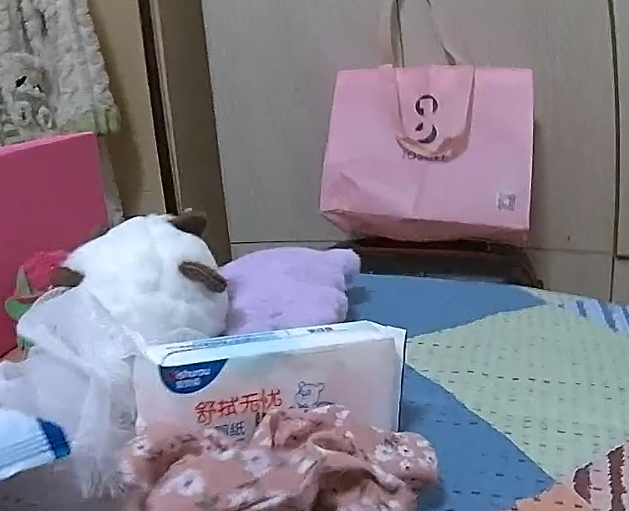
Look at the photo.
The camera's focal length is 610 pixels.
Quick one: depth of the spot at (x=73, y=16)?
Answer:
~114.8 centimetres
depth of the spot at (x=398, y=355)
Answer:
~20.2 centimetres
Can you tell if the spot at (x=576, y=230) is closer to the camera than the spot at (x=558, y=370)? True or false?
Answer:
False
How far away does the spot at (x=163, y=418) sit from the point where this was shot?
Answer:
~16.5 centimetres
